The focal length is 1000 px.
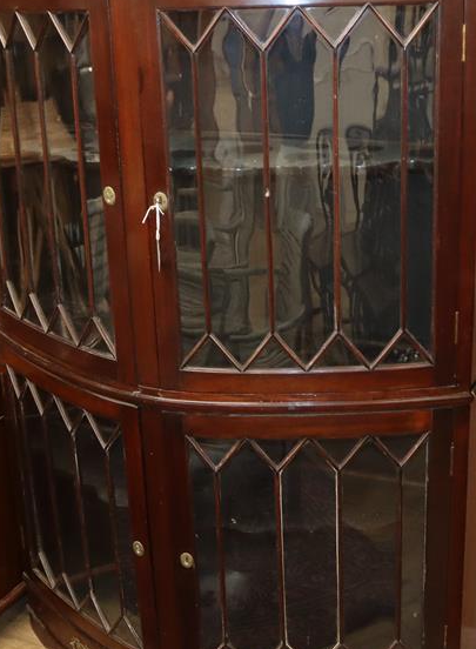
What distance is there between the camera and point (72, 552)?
1.99m

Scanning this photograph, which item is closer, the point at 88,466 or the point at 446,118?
the point at 446,118

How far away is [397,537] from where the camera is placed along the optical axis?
5.64 ft

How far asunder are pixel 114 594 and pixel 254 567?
0.33 m

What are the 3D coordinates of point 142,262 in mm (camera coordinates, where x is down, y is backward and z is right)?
(-100, -1614, -154)

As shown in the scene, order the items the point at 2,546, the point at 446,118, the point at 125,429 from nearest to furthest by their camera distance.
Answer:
the point at 446,118 → the point at 125,429 → the point at 2,546

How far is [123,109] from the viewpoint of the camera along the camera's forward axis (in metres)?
1.54

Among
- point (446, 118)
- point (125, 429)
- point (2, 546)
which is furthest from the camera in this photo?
point (2, 546)

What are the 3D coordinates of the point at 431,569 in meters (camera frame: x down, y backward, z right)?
(0.43, -1.74, 0.34)

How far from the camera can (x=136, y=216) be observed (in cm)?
159

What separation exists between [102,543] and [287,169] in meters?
0.83

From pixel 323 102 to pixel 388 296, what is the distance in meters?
0.32

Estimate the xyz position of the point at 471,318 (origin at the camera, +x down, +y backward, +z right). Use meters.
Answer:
(-0.01, -1.59, 0.37)

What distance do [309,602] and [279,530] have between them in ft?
0.52

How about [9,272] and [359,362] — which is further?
[9,272]

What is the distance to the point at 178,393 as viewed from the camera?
5.47 ft

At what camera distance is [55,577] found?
6.80 ft

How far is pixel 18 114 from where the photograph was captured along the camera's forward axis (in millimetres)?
1751

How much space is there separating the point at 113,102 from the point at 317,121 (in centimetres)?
32

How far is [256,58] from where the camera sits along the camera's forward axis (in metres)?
1.47

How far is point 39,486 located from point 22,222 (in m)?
0.56

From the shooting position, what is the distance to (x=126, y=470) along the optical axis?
179cm

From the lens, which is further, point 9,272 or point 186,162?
point 9,272
